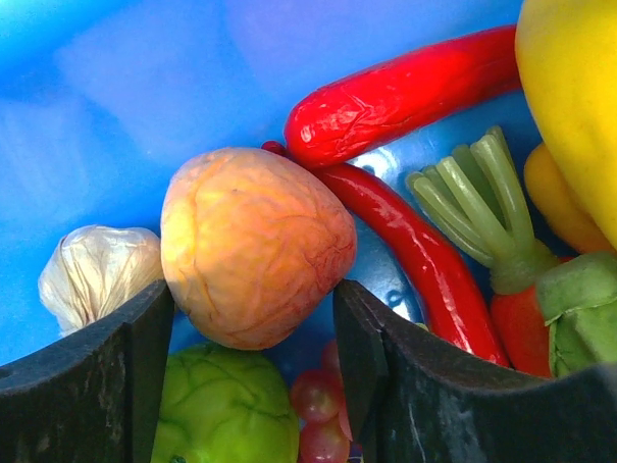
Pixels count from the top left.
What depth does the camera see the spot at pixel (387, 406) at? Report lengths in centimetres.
It's roughly 8.6 centimetres from the lens.
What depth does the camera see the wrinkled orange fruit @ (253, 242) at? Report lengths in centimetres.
It's roughly 11.8 centimetres from the lens.
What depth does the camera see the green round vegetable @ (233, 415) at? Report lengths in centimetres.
It's roughly 12.9 centimetres from the lens.
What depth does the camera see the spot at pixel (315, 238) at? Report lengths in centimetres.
It's roughly 12.6 centimetres from the lens.
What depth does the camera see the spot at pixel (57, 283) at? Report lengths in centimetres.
It's roughly 14.4 centimetres from the lens.
